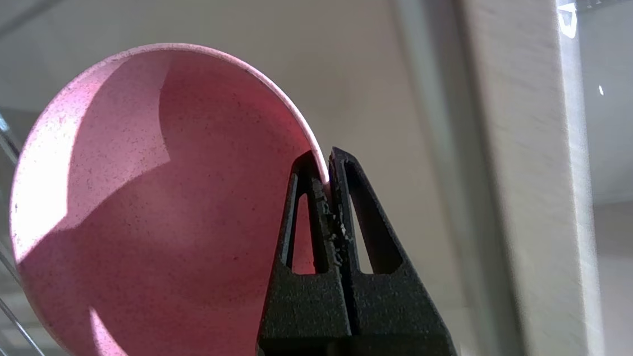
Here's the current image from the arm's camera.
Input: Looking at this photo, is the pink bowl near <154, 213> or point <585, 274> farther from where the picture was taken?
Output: point <585, 274>
